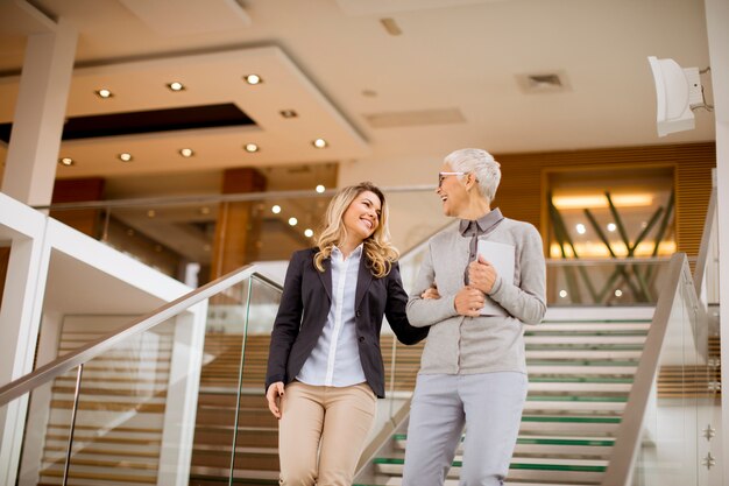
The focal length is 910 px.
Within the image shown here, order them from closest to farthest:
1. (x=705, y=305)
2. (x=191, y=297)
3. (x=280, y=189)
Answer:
(x=191, y=297) → (x=705, y=305) → (x=280, y=189)

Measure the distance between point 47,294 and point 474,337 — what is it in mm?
5846

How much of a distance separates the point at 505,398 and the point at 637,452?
49cm

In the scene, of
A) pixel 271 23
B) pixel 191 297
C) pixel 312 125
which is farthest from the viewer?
pixel 312 125

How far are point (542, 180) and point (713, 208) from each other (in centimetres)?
459

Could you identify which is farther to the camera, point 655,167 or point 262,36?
point 655,167

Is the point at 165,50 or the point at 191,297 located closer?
the point at 191,297

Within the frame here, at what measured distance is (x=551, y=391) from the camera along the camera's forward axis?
248 inches

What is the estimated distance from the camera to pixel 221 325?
5555 mm

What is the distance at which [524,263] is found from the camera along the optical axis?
10.2 ft

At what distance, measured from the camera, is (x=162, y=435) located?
4648 mm

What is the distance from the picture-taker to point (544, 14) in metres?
8.17

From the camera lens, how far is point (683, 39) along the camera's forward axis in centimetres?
857

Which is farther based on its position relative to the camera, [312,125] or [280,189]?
[280,189]

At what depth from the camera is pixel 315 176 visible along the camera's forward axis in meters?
12.3

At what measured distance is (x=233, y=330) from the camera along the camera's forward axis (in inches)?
199

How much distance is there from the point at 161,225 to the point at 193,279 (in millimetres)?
1106

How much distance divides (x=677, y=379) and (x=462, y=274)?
4.63 ft

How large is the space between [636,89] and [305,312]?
23.9 feet

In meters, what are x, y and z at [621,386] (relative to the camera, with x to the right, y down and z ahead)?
(1.75, 0.98, 6.23)

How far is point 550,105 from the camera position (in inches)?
402

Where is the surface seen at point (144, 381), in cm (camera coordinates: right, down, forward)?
(-135, 85, 563)

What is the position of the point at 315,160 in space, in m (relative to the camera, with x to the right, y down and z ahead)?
(-0.64, -1.07, 11.86)
